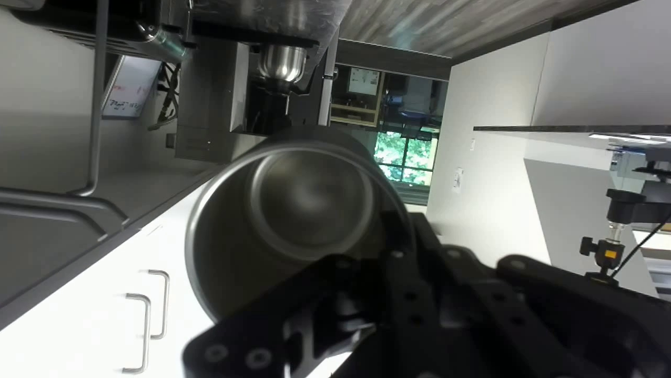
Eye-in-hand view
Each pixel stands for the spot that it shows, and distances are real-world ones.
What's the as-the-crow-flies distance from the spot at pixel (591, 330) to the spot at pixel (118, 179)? 122.2 centimeters or so.
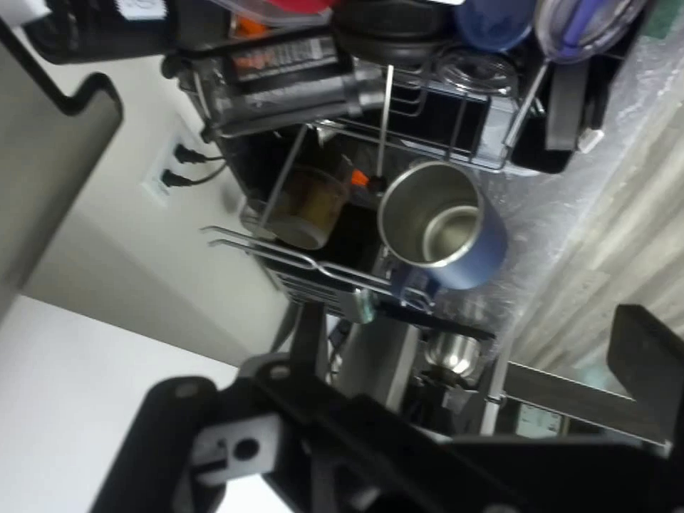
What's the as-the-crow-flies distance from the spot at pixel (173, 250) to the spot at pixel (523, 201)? 58.6 centimeters or so.
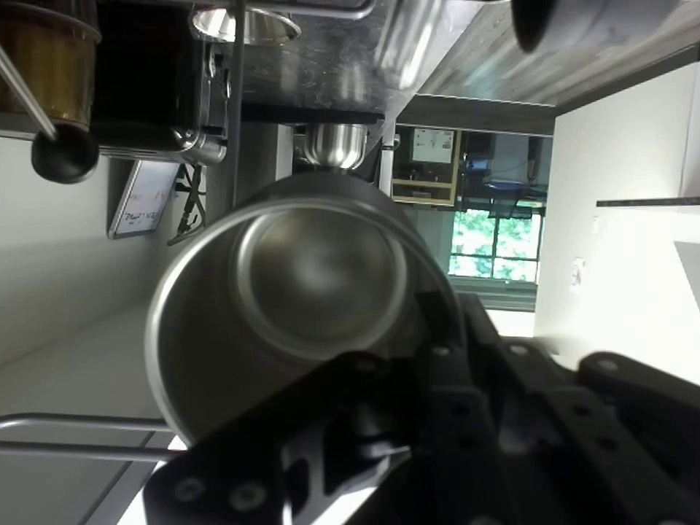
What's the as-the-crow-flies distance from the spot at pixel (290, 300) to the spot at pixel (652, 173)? 347.7 centimeters or so.
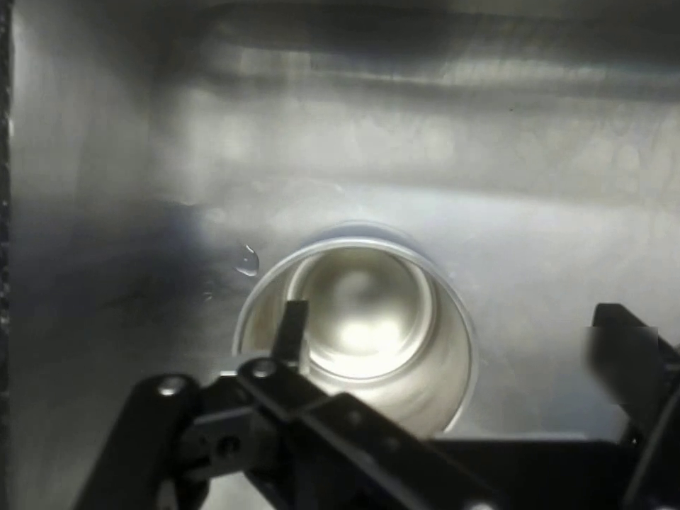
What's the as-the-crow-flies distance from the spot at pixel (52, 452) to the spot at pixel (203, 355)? 9.6 centimeters or so.
